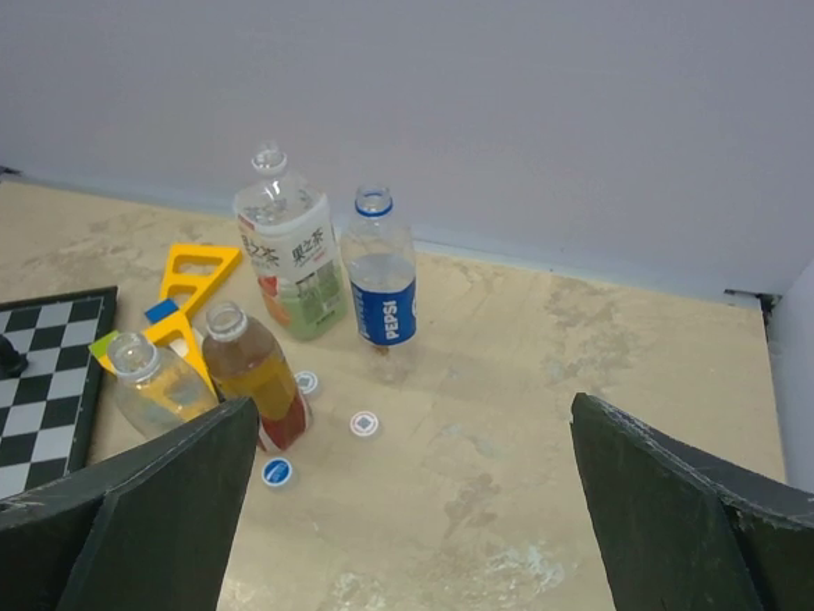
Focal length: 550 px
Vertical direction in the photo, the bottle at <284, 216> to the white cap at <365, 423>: down.
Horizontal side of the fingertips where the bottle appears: left
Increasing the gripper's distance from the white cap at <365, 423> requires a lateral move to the right.
